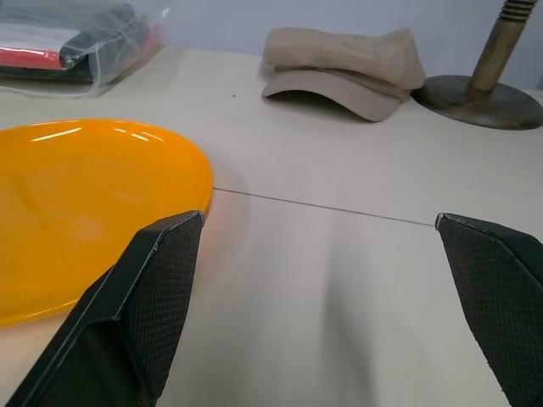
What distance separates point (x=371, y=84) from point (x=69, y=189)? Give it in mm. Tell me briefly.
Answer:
Point (x=69, y=189) lies at a distance from point (x=371, y=84) of about 343 mm.
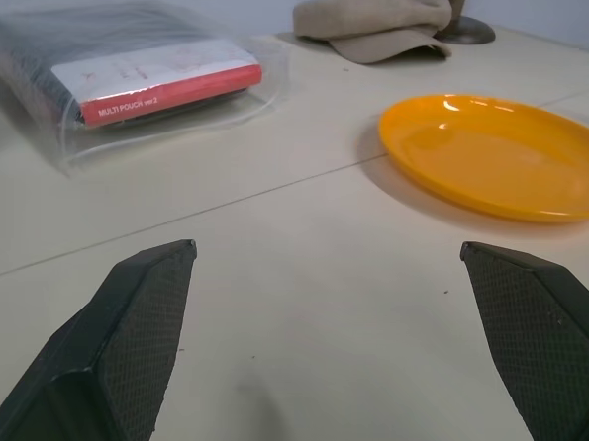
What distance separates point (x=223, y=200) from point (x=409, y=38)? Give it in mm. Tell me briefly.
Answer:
Point (x=409, y=38) lies at a distance from point (x=223, y=200) of about 399 mm.
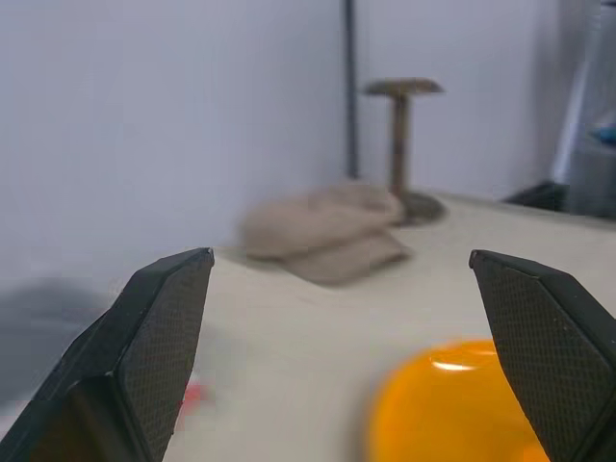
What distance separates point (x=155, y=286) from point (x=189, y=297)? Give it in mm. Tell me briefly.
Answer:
Point (x=189, y=297) lies at a distance from point (x=155, y=286) of about 13 mm.
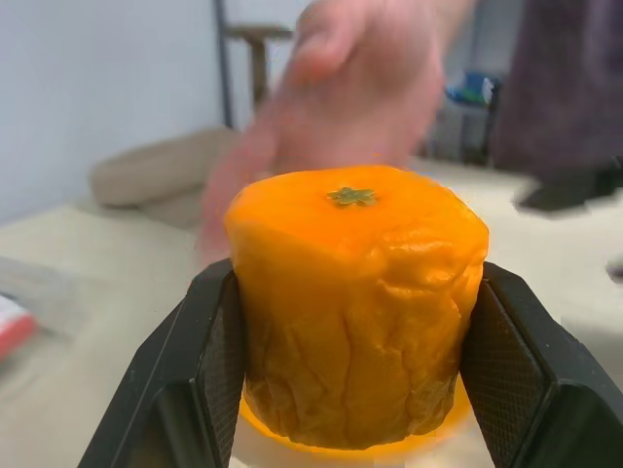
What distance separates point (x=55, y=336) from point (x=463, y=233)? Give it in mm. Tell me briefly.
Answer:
Point (x=463, y=233) lies at a distance from point (x=55, y=336) of about 338 mm.
